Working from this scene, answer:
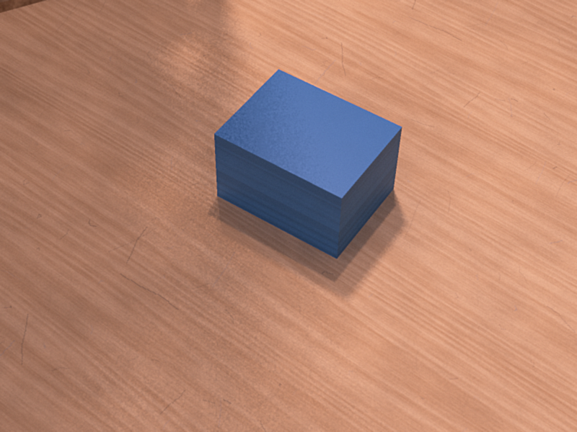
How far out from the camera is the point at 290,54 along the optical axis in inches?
19.64

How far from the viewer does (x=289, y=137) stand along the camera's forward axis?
416mm

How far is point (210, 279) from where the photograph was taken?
0.42 metres

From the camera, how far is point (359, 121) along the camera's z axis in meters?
0.42

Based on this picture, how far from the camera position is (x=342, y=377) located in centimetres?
39.1

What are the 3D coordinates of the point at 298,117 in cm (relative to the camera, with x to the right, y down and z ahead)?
(0.4, -3.8, 42.3)

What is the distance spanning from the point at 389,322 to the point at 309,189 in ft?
0.19

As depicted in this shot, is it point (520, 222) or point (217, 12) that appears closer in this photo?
point (520, 222)

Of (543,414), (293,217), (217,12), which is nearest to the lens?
(543,414)

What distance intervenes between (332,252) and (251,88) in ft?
0.32

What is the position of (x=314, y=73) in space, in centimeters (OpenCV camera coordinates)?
(1.2, -6.3, 49.1)

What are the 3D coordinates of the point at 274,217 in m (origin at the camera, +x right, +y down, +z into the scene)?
(-0.005, 0.001, 0.431)

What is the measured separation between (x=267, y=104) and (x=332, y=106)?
0.081 ft

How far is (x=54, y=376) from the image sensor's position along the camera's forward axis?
0.39m

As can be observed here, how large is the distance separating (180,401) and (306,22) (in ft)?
0.68

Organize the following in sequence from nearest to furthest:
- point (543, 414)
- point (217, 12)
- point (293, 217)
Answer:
1. point (543, 414)
2. point (293, 217)
3. point (217, 12)

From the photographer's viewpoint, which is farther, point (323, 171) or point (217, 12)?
point (217, 12)

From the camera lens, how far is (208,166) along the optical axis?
45.4 cm

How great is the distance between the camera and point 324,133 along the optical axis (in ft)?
1.37

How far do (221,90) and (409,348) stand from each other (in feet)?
0.50

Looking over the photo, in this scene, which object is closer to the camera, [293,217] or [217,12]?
[293,217]

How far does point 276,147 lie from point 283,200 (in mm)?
21

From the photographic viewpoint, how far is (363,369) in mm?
393
